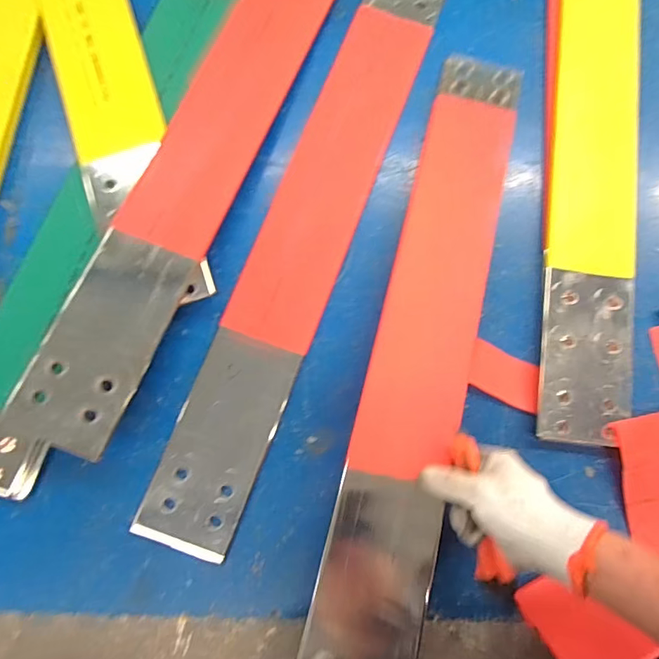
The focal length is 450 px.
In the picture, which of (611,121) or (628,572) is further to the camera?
(611,121)

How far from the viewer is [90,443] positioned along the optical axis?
0.423 meters

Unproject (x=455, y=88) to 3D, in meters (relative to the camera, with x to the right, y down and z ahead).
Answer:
(0.155, -0.291, 0.567)

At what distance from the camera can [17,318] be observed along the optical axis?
0.500 meters

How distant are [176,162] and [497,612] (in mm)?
576

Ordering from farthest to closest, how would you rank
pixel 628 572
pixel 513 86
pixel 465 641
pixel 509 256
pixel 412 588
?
pixel 513 86 → pixel 509 256 → pixel 465 641 → pixel 412 588 → pixel 628 572

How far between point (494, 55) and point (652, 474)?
0.528 meters

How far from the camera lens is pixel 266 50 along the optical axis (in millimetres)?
584

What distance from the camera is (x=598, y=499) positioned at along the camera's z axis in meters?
0.439

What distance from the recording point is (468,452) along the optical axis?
1.277 feet

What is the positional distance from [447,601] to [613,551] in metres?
0.189

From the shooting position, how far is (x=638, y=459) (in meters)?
0.434

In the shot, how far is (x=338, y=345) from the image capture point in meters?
0.494

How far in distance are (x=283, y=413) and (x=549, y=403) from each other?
27.8 cm

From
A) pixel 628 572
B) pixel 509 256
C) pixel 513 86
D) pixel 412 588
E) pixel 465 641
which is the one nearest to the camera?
pixel 628 572

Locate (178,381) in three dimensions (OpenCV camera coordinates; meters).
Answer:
(-0.157, 0.058, 0.486)

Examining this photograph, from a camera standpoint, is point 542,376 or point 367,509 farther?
point 542,376

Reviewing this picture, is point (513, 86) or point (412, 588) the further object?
point (513, 86)

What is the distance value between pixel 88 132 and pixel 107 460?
1.184 feet

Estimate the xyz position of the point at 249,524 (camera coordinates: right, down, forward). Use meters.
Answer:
(-0.079, 0.196, 0.443)

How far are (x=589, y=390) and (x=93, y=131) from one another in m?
0.613

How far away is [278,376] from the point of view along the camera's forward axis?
481mm

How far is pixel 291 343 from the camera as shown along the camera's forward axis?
48.9cm
